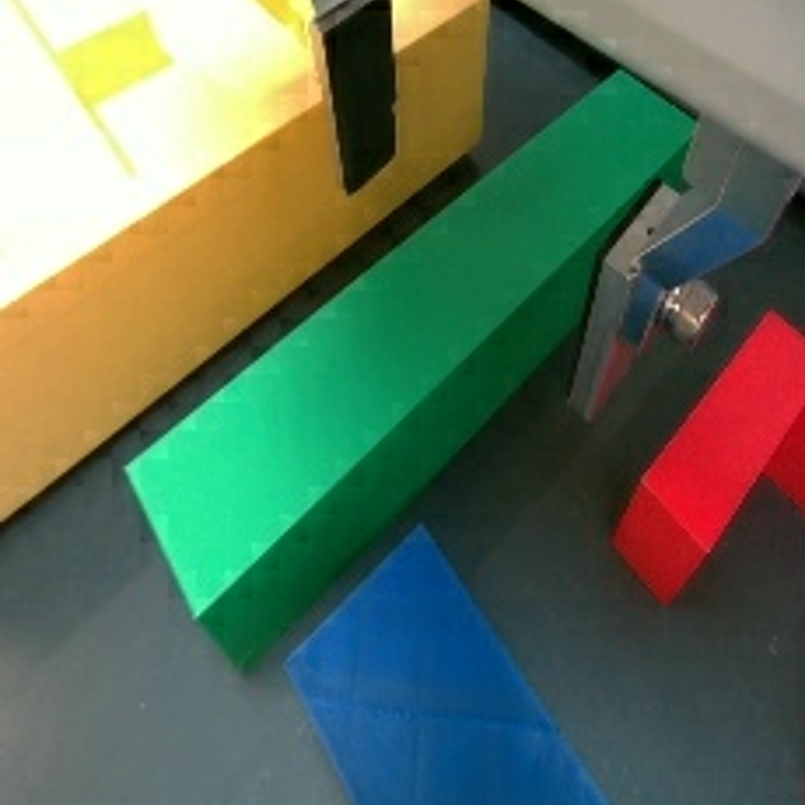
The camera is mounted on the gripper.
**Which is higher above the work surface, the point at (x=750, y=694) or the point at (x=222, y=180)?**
point at (x=222, y=180)

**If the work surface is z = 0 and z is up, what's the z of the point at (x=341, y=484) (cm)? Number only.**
3.4

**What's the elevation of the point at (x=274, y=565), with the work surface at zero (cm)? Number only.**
2.9

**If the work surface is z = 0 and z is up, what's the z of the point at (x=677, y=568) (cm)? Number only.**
1.6

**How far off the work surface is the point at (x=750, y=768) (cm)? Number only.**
0.0

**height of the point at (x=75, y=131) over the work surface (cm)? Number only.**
4.4

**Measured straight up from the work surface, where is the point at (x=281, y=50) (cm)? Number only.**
4.4

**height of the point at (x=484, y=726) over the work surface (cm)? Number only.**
3.7

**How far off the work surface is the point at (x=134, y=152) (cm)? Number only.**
5.2

